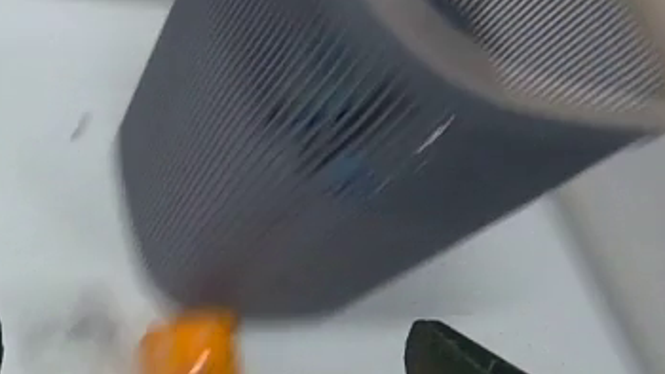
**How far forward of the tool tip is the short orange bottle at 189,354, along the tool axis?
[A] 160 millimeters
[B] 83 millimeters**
A

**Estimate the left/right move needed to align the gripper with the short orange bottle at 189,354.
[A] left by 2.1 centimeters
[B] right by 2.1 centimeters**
A

